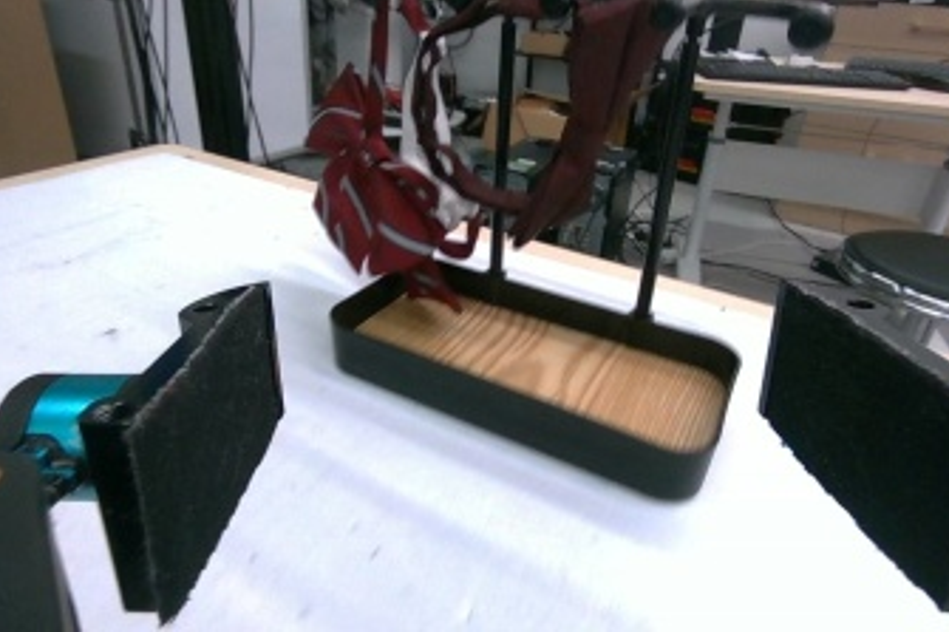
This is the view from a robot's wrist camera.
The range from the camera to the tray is 31.8 cm.
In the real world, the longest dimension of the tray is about 20.2 cm.
